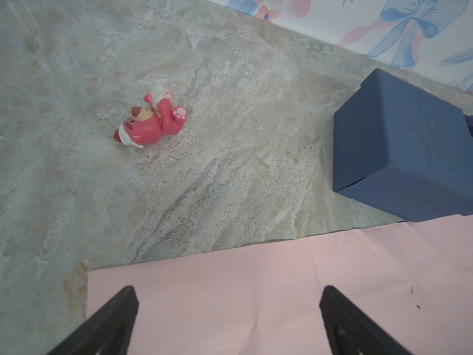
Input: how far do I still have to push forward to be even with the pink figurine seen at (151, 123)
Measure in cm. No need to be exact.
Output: 13cm
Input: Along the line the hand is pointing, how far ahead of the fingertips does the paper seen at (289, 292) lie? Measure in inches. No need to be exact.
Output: 3in
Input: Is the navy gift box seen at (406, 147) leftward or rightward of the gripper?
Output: right
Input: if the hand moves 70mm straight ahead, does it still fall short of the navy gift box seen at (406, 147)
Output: yes
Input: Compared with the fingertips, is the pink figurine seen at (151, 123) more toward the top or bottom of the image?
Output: top
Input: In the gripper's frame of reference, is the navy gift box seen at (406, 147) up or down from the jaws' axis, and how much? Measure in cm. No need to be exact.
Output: up 3cm
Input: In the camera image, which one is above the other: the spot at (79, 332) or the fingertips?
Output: the fingertips
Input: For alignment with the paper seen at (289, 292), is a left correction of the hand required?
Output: no
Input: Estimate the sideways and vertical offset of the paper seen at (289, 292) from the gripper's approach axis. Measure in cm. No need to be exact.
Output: right 6cm; down 9cm
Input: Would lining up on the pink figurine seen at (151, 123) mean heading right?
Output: no
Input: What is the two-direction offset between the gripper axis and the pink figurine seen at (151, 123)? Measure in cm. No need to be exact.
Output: left 7cm; up 5cm
